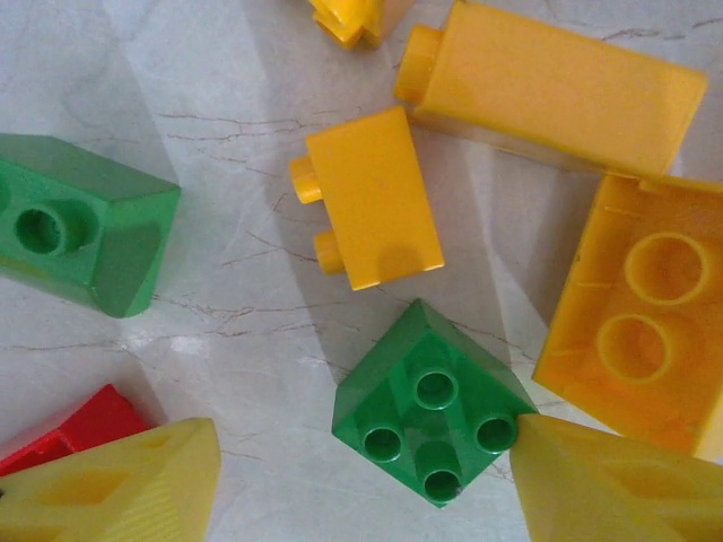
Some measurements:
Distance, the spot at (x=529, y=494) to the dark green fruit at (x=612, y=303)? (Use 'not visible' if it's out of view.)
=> not visible
How far does the camera sit from the green four-stud brick? (Use 'not visible' if it's out of view.)
=> 8.7 centimeters
